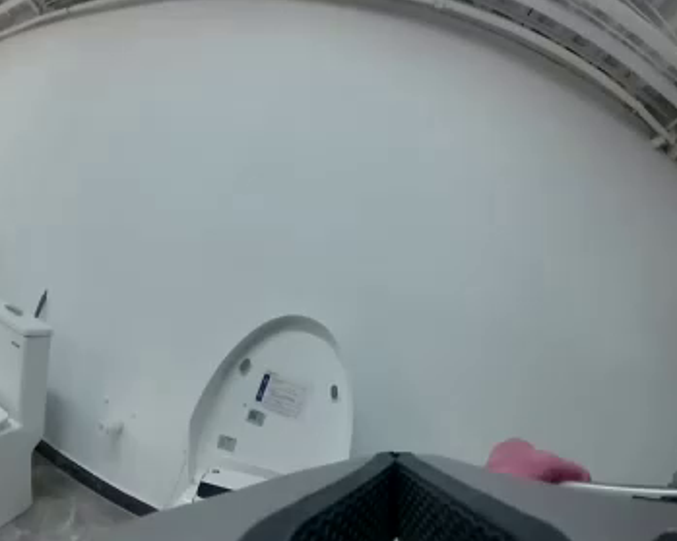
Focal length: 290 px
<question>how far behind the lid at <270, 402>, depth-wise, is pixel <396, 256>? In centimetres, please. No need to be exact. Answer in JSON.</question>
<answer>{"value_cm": 26}</answer>
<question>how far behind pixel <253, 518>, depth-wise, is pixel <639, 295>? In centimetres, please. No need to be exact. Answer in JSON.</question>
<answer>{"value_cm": 87}</answer>
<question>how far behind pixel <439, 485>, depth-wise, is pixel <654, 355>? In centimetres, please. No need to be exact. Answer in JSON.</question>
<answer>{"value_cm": 79}</answer>
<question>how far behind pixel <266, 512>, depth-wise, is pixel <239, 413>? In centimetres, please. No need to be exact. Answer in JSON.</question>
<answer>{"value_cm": 68}</answer>
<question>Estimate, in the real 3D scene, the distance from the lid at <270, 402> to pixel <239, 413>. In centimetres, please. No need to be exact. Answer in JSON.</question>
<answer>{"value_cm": 9}</answer>
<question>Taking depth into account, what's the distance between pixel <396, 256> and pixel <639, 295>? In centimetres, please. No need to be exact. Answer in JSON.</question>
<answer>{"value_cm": 119}</answer>
